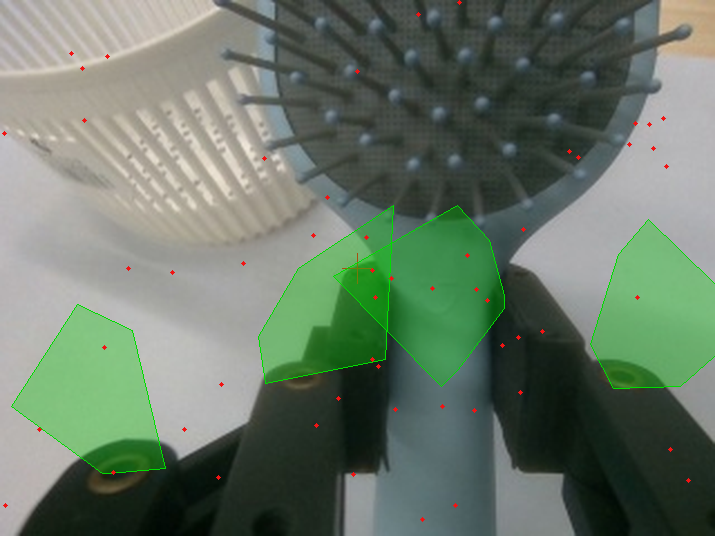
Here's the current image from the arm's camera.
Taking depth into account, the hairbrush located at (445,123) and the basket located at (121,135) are 129 millimeters apart.
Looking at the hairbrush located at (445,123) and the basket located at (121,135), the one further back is the basket.
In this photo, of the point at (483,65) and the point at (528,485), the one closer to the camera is the point at (483,65).
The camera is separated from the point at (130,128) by 166 millimeters.
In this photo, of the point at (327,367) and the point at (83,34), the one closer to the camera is the point at (327,367).
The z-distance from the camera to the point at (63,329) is 228 millimeters.
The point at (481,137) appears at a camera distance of 82 millimeters.
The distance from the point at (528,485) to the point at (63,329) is 207 millimeters.
